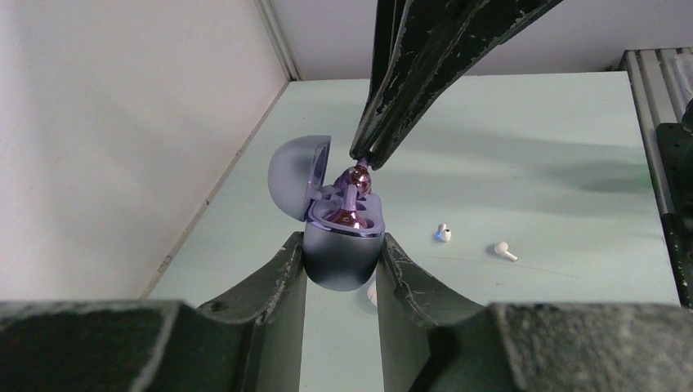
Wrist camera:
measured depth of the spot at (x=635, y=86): 60 cm.
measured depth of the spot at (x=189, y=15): 62 cm.
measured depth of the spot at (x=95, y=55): 49 cm.
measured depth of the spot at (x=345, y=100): 78 cm.
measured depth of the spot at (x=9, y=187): 42 cm.
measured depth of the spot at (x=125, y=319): 3 cm.
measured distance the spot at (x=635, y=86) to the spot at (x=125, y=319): 79 cm.
